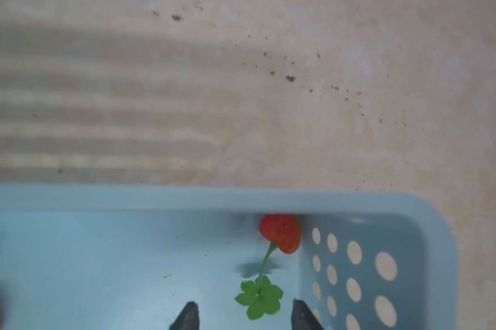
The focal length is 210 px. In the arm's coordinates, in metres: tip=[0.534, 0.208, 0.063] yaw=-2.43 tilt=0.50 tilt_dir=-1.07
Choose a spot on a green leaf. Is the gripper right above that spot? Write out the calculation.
Green leaf: pixel (247, 285)
Where the gripper would land: (242, 273)
Gap right in the picture ~ 0.003 m
Gap up in the picture ~ -0.007 m
Picture right, in the arm's axes = (cos(yaw), sin(yaw)) = (cos(-2.43), sin(-2.43)) = (-0.757, -0.653)
Picture up, in the arm's axes = (-sin(yaw), cos(yaw)) = (0.653, -0.757)
Move = gap right * picture right + gap up * picture up = 0.003 * (-0.757, -0.653) + (-0.007) * (0.653, -0.757) = (-0.007, 0.003) m
Goal = tip + move = (0.534, 0.208) + (-0.007, 0.003) = (0.527, 0.211) m
Length of the move = sqrt((-0.007)**2 + 0.003**2) = 0.008 m
Lined up (within 0.02 m)? 0.008 < 0.02, so yes
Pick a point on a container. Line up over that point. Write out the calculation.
Container: pixel (92, 261)
Where the gripper would land: (242, 273)
Gap right in the picture ~ -0.085 m
Gap up in the picture ~ 0.009 m
Picture right, in the arm's axes = (cos(yaw), sin(yaw)) = (cos(-2.43), sin(-2.43)) = (-0.757, -0.653)
Picture up, in the arm's axes = (-sin(yaw), cos(yaw)) = (0.653, -0.757)
Move = gap right * picture right + gap up * picture up = -0.085 * (-0.757, -0.653) + 0.009 * (0.653, -0.757) = (0.070, 0.049) m
Goal = tip + move = (0.534, 0.208) + (0.070, 0.049) = (0.604, 0.257) m
Length of the move = sqrt(0.070**2 + 0.049**2) = 0.085 m
Lined up already (within 0.02 m)? 0.085 >= 0.02, so no
